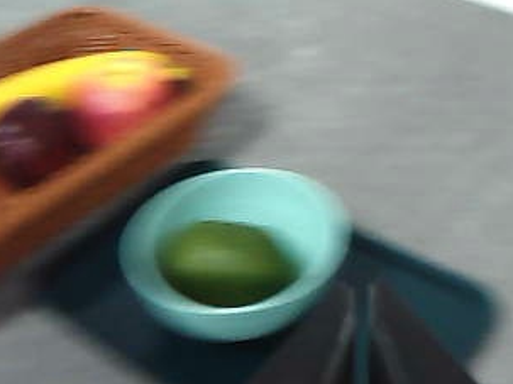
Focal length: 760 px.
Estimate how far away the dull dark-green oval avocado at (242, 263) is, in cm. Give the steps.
Physical span ≈ 8.0 cm
Edge pixels: (158, 263), (295, 263)
Apparent span = 295 - 158 = 137 px
Depth = focal length * physical span / apparent span = 760 * 8.0 / 137 = 44.4 cm
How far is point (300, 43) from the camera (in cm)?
75.0
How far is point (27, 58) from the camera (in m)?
0.630
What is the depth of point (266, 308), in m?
0.408
